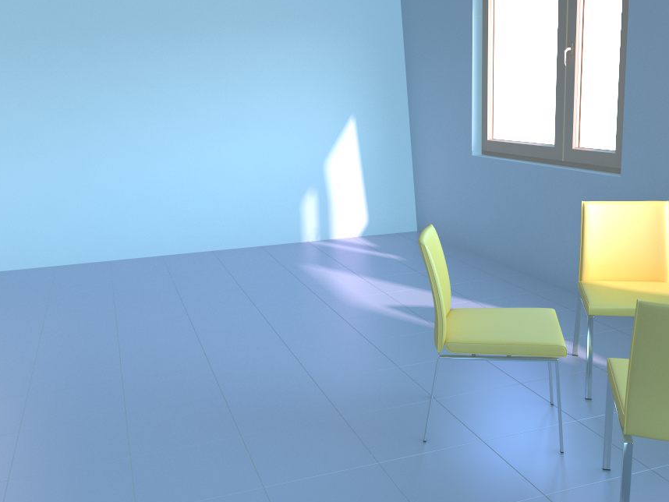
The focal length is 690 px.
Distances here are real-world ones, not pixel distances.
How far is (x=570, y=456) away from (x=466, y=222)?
9.62 feet

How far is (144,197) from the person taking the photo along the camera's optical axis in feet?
17.2

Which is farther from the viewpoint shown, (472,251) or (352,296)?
(472,251)

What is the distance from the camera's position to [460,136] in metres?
5.03

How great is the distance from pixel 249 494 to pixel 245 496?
2 centimetres

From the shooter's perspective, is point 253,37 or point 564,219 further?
point 253,37

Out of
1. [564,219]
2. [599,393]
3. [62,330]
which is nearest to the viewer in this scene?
[599,393]

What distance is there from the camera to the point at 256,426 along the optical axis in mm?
2573

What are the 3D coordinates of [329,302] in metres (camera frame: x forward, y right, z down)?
(4.04, -0.03, 0.30)

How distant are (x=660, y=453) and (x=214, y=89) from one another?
13.3 feet

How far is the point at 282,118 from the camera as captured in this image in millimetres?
5465

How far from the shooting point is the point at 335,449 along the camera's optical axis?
2.39 meters

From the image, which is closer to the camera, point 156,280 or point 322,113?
point 156,280

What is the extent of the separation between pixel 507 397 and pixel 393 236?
308 centimetres

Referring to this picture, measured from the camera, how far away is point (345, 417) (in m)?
2.62

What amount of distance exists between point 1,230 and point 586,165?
13.2 feet

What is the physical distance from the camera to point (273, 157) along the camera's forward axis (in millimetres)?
5467

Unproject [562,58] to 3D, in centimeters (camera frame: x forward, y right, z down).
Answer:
(394, 130, -110)

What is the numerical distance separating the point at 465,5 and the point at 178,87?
2188mm

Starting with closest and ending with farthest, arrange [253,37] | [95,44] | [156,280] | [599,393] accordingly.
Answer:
[599,393] < [156,280] < [95,44] < [253,37]

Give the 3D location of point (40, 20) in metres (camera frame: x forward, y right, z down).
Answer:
(4.85, -2.10, -1.65)

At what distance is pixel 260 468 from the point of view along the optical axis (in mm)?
2288

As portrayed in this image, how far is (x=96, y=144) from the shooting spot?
5051mm
